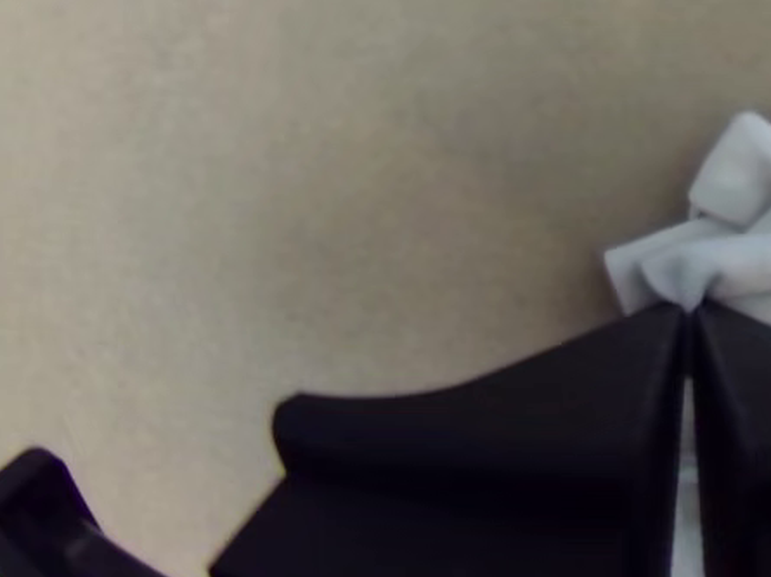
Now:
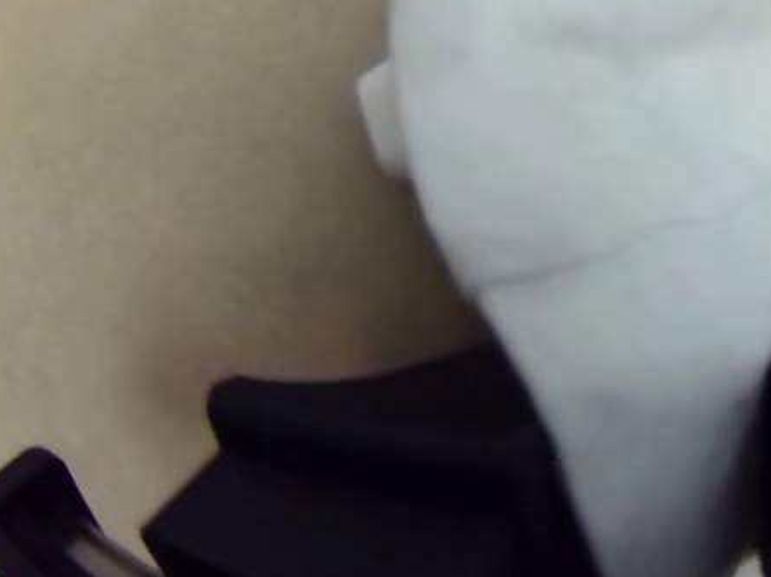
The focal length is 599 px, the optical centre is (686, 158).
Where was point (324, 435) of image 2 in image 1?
on the gripper
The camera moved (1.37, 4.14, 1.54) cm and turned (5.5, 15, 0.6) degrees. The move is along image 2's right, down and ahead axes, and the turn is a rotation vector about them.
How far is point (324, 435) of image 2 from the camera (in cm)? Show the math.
Match in image 1: it moves with the camera, so can't triangulate
Estimated depth ≈ 3.5 cm
